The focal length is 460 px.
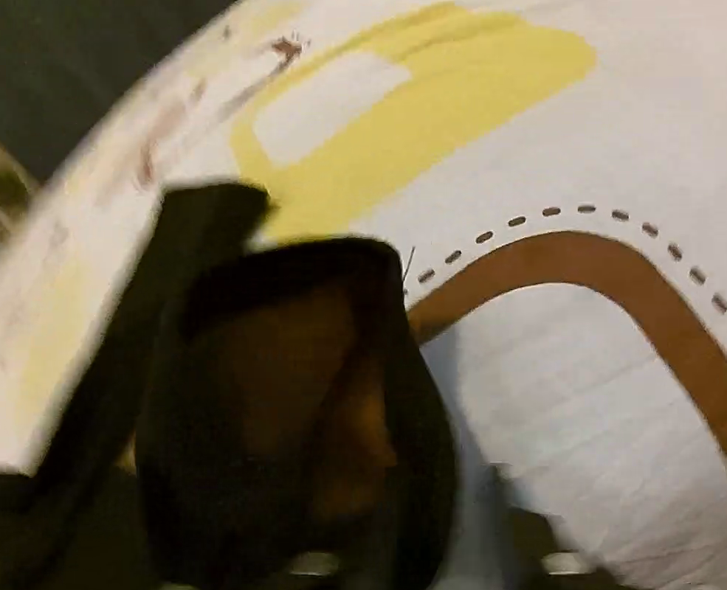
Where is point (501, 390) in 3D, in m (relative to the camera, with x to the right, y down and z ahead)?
(0.037, 0.026, 0.117)

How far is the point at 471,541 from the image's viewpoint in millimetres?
104

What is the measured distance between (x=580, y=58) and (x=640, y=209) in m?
0.111

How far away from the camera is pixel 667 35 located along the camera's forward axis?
172 mm

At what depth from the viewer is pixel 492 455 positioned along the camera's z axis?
0.109 metres

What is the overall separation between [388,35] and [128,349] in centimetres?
27.9

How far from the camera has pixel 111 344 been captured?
234 millimetres

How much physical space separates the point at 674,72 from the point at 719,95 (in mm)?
26

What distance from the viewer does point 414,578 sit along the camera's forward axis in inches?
3.96

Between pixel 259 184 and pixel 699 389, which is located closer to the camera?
pixel 699 389

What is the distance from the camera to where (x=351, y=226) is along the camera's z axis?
189 millimetres

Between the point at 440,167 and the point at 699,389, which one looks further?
the point at 440,167

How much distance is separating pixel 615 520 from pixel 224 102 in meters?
0.469

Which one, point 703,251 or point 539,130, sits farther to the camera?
point 539,130

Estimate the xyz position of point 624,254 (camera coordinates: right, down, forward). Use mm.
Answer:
(77, -15, 120)

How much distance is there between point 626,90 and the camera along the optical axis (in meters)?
0.158

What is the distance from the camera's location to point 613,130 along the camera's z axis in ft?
0.487
